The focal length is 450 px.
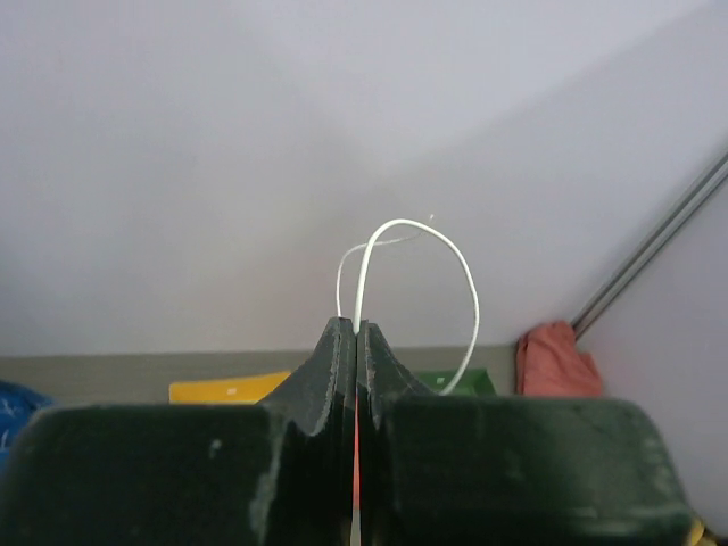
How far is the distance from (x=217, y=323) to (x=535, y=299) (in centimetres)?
61.4

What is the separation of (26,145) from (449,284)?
2.087ft

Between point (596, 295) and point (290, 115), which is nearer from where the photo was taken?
point (290, 115)

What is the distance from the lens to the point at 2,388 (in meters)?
0.56

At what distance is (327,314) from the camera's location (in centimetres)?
79.1

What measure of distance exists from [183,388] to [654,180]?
0.82 metres

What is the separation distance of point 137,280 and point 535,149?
599 mm

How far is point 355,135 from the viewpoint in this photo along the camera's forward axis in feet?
1.82

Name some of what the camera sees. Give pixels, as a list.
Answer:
- cable (465, 266)

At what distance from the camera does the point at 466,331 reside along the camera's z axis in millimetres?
934

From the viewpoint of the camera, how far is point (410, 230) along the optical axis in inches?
27.16

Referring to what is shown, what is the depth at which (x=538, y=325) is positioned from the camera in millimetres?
975

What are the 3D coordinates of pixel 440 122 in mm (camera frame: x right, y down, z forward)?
(96, -195, 568)

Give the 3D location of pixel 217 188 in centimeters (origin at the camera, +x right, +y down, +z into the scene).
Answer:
(-18.6, -11.0, 56.4)

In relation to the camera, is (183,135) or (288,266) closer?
(183,135)

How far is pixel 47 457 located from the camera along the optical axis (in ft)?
0.10

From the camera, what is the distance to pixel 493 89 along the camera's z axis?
1.806 feet

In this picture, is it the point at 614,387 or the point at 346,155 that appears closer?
the point at 346,155
